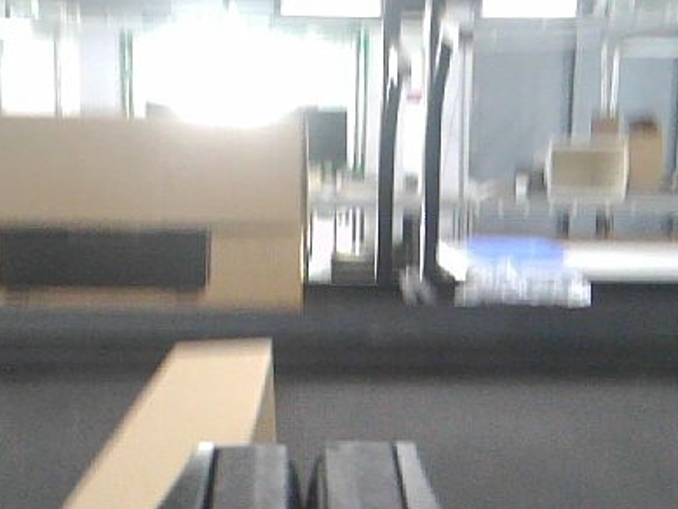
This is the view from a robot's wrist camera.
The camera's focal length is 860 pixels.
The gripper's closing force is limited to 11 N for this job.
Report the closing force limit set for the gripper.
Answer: 11 N
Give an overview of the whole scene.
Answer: A blurry indoor workspace is seen from just behind a dark two-fingered gripper, over a dark grey surface. Tan, cardboard-like pieces are on the left, and a crinkled, clear and blue plastic-looking item is on the right. Shelves or tables with boxes and a bright glare fill the background.
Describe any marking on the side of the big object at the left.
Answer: It has a wide dark rectangular area along its lower part, set against the tan surface.
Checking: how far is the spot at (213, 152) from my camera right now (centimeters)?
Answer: around 101.6 cm
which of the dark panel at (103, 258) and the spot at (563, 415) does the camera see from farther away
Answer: the dark panel at (103, 258)
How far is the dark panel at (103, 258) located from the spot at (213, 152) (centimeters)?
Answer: around 18.5 cm
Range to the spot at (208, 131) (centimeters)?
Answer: around 101.4 cm
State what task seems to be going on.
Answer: The gripper seems to be working around cardboard-like items on a dark surface, but the exact task isn't clear.
